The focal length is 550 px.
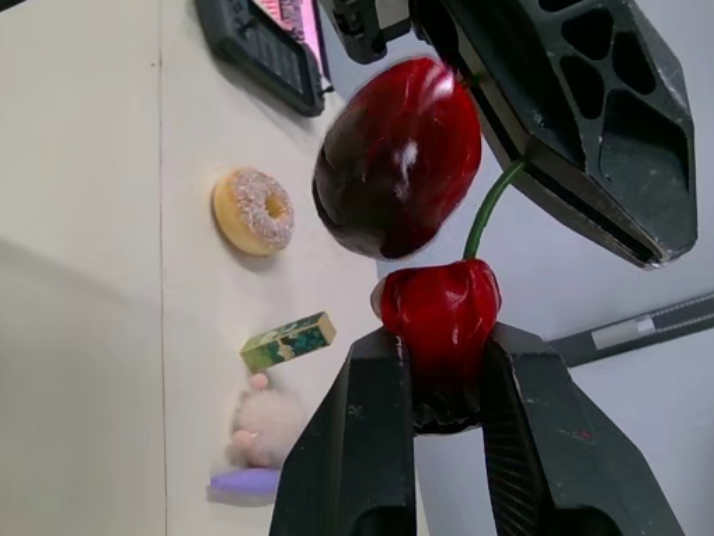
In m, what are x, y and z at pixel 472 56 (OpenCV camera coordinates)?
(0.019, -0.034, 0.089)

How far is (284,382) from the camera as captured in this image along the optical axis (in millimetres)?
450

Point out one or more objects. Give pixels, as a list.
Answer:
- green stem (488, 211)

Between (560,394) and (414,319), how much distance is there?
0.089ft

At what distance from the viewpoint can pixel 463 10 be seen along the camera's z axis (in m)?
0.090

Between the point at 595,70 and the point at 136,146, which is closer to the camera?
the point at 595,70

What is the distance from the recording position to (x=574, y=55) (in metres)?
0.080

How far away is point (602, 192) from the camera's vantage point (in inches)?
3.12

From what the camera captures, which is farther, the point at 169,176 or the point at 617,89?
the point at 169,176

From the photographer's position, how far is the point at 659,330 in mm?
692

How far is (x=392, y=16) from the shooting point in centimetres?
12.2

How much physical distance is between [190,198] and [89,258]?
120 mm

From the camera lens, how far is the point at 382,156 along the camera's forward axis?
8.0 centimetres

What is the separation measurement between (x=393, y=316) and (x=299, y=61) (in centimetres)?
64.9

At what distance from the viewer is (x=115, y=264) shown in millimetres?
341

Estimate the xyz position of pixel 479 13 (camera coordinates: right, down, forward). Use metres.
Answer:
(0.020, -0.041, 0.088)

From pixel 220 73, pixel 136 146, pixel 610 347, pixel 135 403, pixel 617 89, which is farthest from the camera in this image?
pixel 610 347

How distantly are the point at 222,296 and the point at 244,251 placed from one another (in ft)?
0.181
